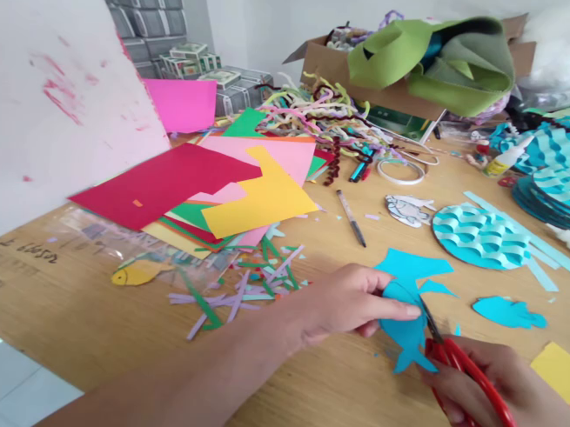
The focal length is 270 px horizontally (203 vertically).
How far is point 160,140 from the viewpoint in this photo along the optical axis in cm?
45.7

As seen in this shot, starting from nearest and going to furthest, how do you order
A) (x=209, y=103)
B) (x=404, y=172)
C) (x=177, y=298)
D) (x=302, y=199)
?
(x=177, y=298) → (x=302, y=199) → (x=404, y=172) → (x=209, y=103)

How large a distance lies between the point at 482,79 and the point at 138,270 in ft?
1.831

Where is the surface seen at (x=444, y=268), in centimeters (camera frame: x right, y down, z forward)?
(20.9, 9.4, 34.3)

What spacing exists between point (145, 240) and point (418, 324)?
0.318 meters

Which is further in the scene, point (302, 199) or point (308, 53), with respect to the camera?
point (308, 53)

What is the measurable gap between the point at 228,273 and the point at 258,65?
54.74 inches

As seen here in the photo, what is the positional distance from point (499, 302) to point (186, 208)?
42.6 centimetres

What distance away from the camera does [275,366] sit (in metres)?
0.219

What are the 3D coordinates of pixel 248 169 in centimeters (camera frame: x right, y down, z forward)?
(-5.8, -9.6, 44.8)

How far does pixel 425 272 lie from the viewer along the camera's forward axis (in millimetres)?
336

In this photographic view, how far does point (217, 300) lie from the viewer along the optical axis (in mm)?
311

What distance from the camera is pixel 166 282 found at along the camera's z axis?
1.073 ft

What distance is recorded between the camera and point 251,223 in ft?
1.225

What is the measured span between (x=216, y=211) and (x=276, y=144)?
0.211m

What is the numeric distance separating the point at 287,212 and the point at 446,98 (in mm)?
310

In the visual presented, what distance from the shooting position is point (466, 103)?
0.329 metres

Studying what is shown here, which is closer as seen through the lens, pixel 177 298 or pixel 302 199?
pixel 177 298

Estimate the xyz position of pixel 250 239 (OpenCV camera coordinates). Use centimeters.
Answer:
(-4.3, 4.3, 35.8)

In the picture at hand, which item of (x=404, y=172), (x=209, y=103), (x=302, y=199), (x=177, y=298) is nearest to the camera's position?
(x=177, y=298)

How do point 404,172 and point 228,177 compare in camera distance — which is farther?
point 404,172

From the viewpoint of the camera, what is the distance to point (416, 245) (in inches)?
14.34

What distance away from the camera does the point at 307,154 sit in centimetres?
47.3
